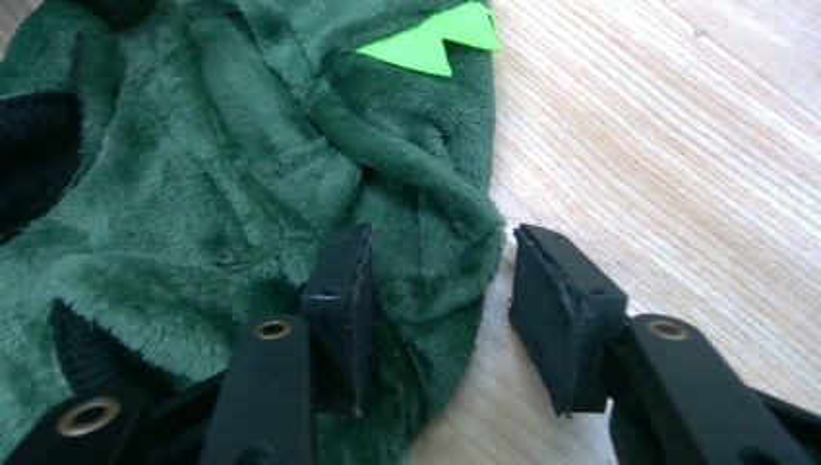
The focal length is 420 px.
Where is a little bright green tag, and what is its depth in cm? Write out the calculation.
Pixel: (463, 24)
Edges: (420, 23), (443, 75)
Size in the image = √((443 - 420)² + (75 - 23)²) = 57 px
True size ≈ 1.7 cm
Distance from the camera = focal length × true size / size in the image = 420 × 1.7 / 57 = 12.5 cm
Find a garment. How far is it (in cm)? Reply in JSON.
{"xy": [258, 140], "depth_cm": 12.1}
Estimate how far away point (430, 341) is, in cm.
8.7
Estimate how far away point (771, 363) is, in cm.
10.1
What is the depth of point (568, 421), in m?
0.10
